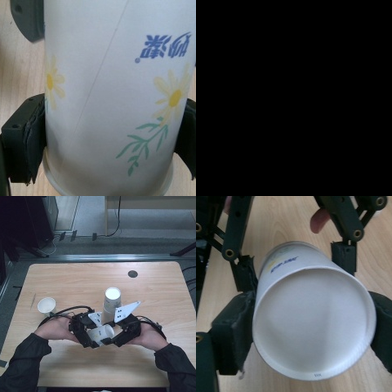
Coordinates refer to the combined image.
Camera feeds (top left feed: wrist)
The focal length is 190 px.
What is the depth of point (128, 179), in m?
0.062
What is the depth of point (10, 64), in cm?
16.9
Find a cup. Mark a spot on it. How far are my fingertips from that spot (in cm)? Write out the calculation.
Where the fingertips would meet: at (104, 108), depth ≈ 11.2 cm
Cup: at (112, 108), depth ≈ 5.2 cm
Ahead = object depth - fingertip depth = 5.2 - 11.2 = -6.0 cm
Right of the fingertips ≈ -0.3 cm
Down from the fingertips ≈ -0.1 cm
Straight-line distance = sqrt(ahead^2 + right^2 + down^2) = sqrt((-6.0)^2 + (-0.3)^2 + (-0.1)^2) = 6.0 cm
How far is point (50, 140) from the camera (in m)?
0.068
